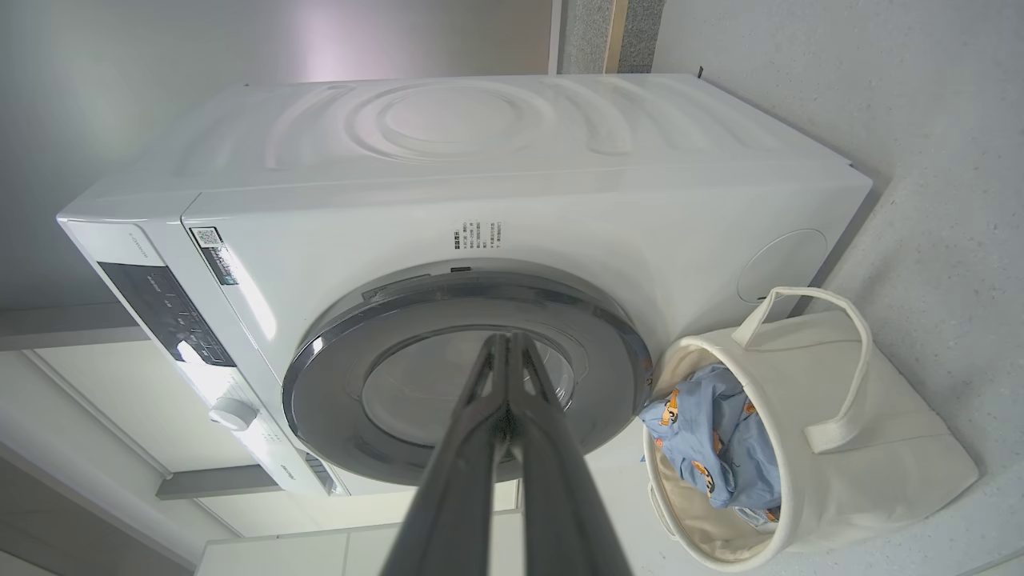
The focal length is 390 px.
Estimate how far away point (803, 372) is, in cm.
39.7
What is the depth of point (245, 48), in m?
1.008
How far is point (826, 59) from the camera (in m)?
0.495
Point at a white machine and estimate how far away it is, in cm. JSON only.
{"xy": [357, 222], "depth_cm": 37.1}
